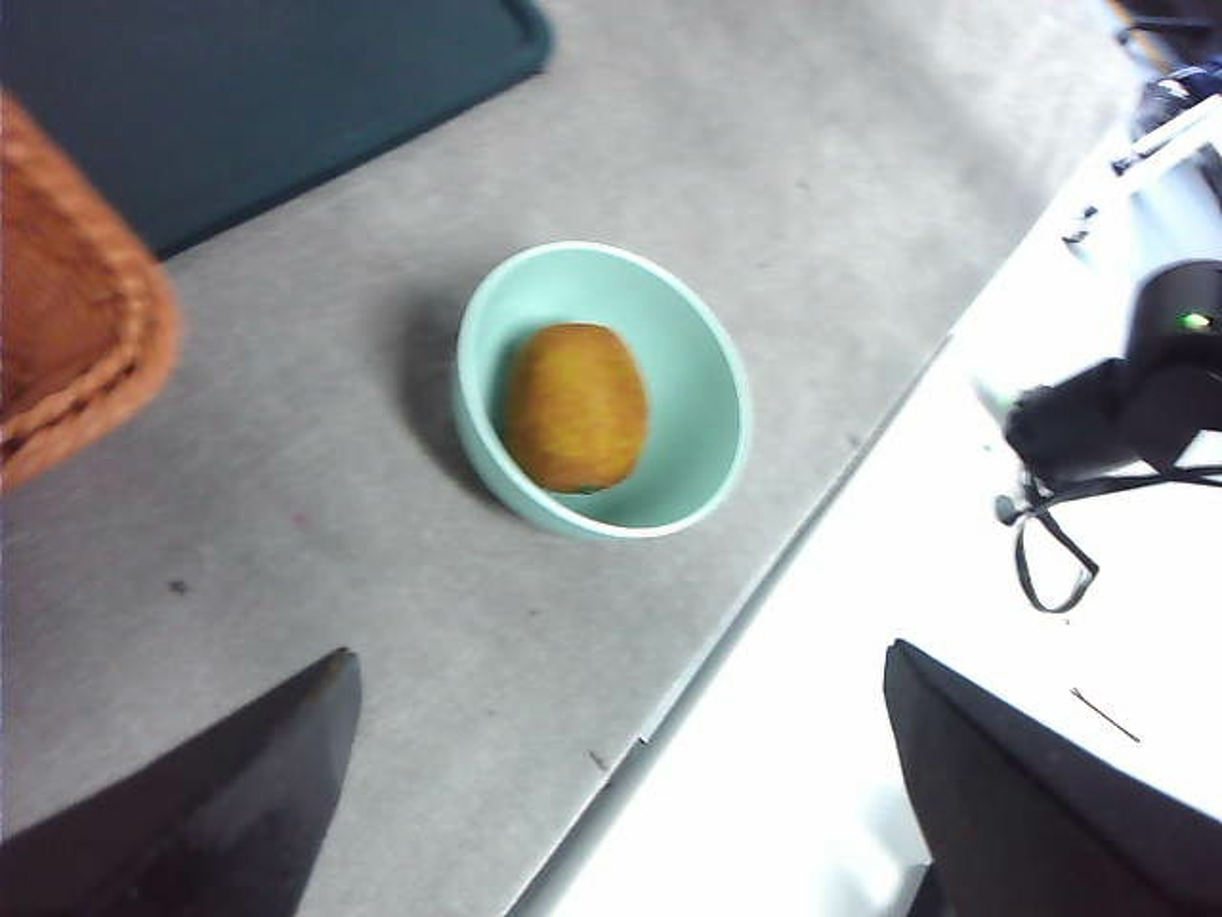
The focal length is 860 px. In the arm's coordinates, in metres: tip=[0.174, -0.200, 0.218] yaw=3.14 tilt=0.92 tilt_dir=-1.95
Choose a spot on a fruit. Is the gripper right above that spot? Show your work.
Fruit: at (573, 407)
Where the gripper would land: (370, 804)
Error right in the image ≈ 0.049 m
Error up in the image ≈ 0.136 m
Image right, in the arm's axes = (cos(yaw), sin(yaw)) = (cos(3.14), sin(3.14)) = (-1.000, 0.002)
Image up, in the arm's axes = (-sin(yaw), cos(yaw)) = (-0.002, -1.000)
Move = error right × image right + error up × image up = 0.049 × (-1.000, 0.002) + 0.136 × (-0.002, -1.000) = (-0.049, -0.136) m
New position = tip + move = (0.174, -0.200) + (-0.049, -0.136) = (0.125, -0.336) m
Distance to move = √((-0.049)² + (-0.136)²) = 0.145 m
Lined up (within 0.02 m)? 0.145 ≥ 0.02, so no
